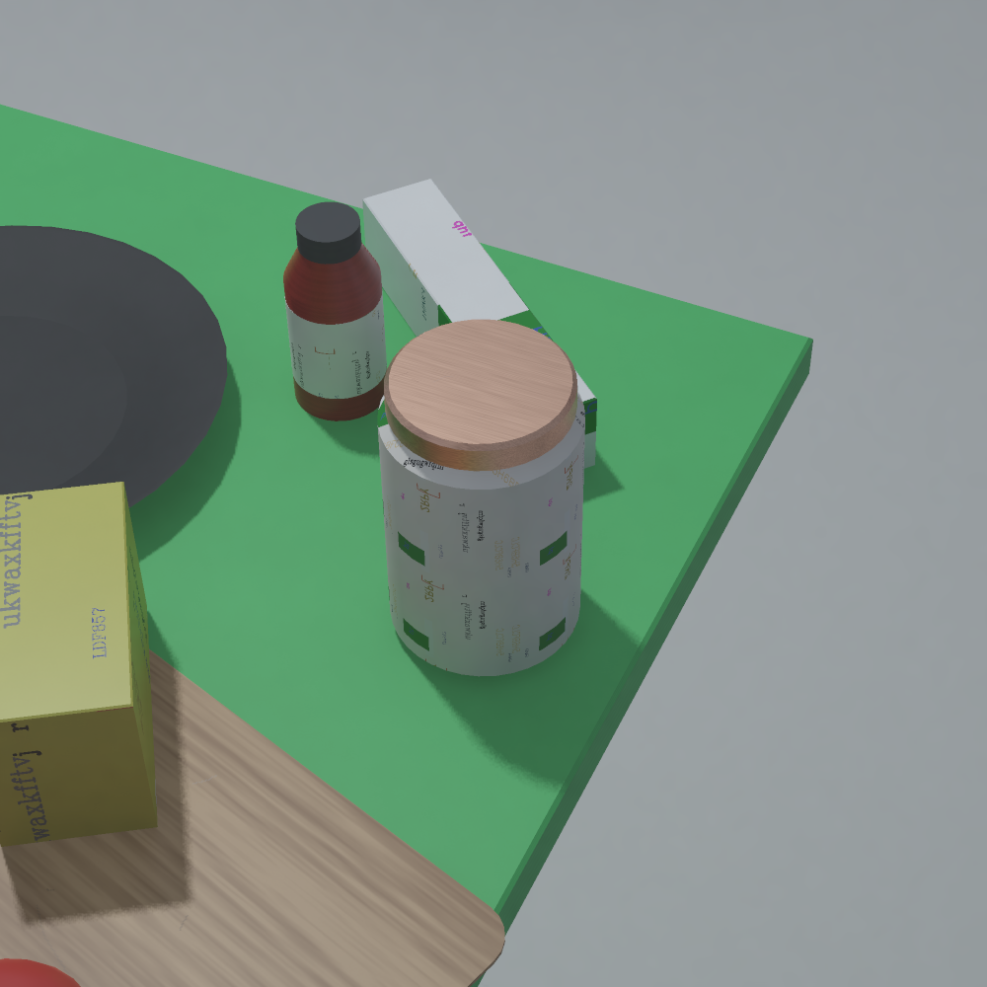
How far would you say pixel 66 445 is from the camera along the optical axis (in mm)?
1049

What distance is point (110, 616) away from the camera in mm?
871

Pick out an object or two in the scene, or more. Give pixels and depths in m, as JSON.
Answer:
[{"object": "jar", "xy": [483, 495], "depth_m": 0.866}]

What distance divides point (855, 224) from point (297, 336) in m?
1.260

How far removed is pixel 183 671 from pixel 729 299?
1.245 meters

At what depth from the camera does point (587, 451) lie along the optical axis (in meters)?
1.035

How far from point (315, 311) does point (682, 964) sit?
75.2 cm

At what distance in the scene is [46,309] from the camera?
111.7 centimetres

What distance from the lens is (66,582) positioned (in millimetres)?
884

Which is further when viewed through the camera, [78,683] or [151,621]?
[151,621]

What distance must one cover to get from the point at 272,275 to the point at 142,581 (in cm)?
22.1

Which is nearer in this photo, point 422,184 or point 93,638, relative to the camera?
point 93,638

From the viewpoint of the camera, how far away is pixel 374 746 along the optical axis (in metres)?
0.927

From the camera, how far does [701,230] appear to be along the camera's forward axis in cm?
219.2

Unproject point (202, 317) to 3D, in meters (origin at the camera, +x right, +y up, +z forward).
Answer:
(-0.145, 0.088, 1.088)

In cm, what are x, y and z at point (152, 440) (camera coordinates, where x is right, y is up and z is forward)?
(-16.2, 2.5, 103.9)

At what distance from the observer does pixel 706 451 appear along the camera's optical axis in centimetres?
105.1
